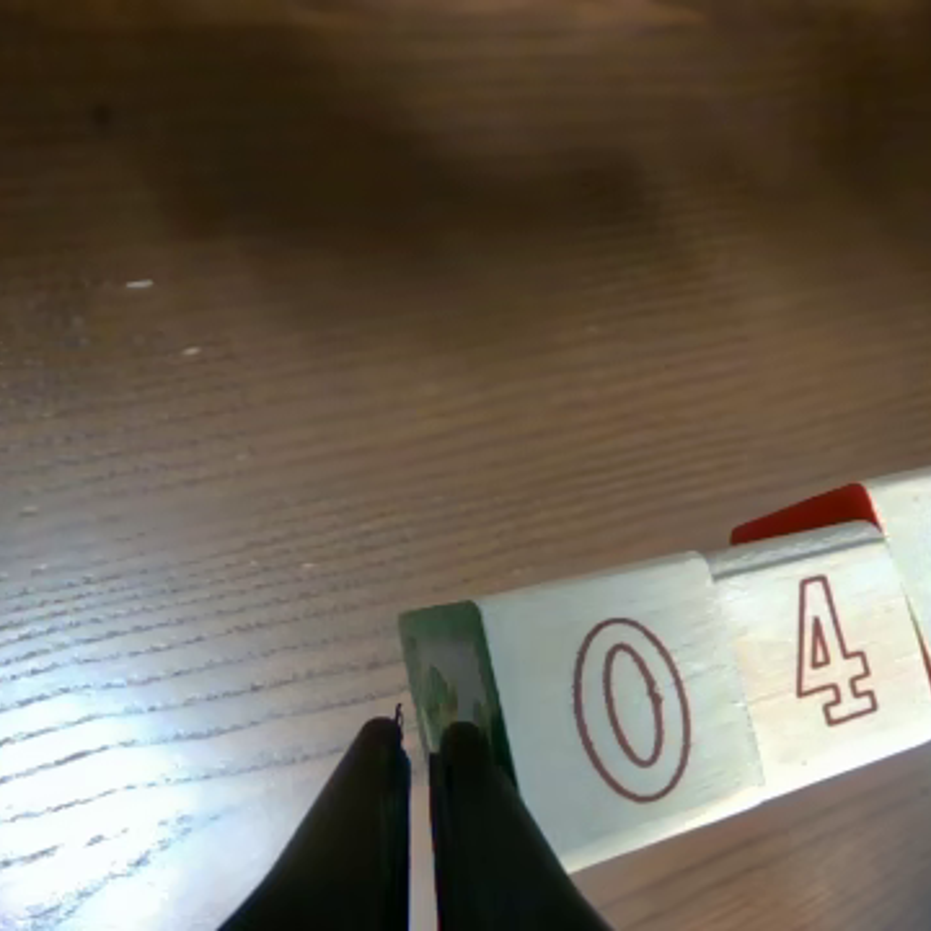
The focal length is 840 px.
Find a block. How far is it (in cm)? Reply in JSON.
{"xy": [815, 611], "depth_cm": 10.7}
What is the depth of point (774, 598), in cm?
10.6
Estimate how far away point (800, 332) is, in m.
0.26
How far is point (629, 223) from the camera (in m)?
0.23
